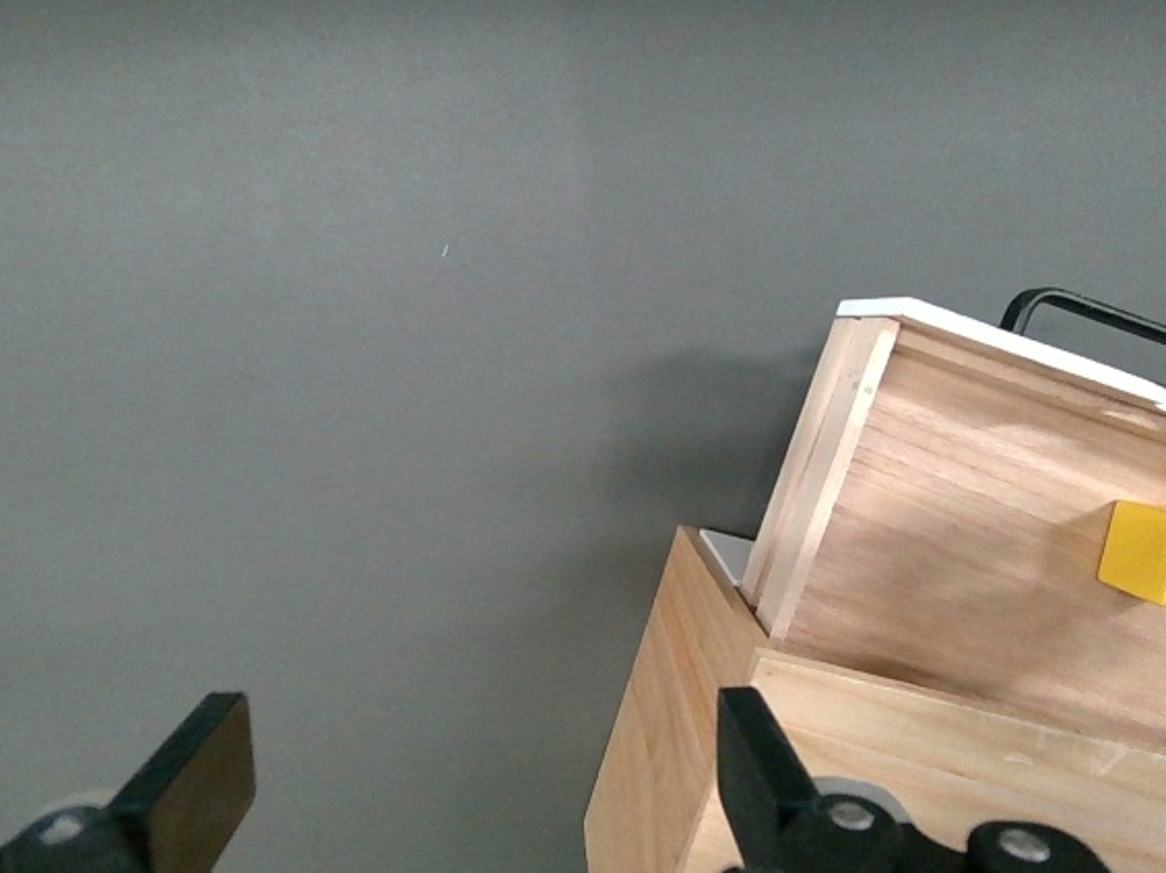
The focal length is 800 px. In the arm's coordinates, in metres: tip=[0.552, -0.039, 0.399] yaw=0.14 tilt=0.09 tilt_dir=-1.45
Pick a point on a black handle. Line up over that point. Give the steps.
Black handle: pixel (1072, 302)
Where the gripper would land: (525, 427)
Offset right in the image ≈ 0.290 m
Offset up in the image ≈ 0.083 m
Image right, in the arm's axes = (cos(yaw), sin(yaw)) = (cos(0.14), sin(0.14)) = (0.990, 0.140)
Image up, in the arm's axes = (-sin(yaw), cos(yaw)) = (-0.140, 0.990)
Move = offset right × image right + offset up × image up = 0.290 × (0.990, 0.140) + 0.083 × (-0.140, 0.990) = (0.275, 0.123) m
Target = tip + move = (0.552, -0.039) + (0.275, 0.123) = (0.827, 0.084) m
Length of the move = √(0.275² + 0.123²) = 0.301 m
Lined up before the move (within 0.02 m)? 0.301 ≥ 0.02, so no
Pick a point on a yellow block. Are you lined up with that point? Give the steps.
Yellow block: pixel (1148, 539)
Where the gripper would land: (525, 427)
Offset right in the image ≈ 0.350 m
Offset up in the image ≈ -0.049 m
Image right, in the arm's axes = (cos(yaw), sin(yaw)) = (cos(0.14), sin(0.14)) = (0.990, 0.140)
Image up, in the arm's axes = (-sin(yaw), cos(yaw)) = (-0.140, 0.990)
Move = offset right × image right + offset up × image up = 0.350 × (0.990, 0.140) + (-0.049) × (-0.140, 0.990) = (0.353, 0.000) m
Target = tip + move = (0.552, -0.039) + (0.353, 0.000) = (0.905, -0.039) m
Length of the move = √(0.353² + 0.000²) = 0.353 m
Lined up (within 0.02 m)? 0.353 ≥ 0.02, so no
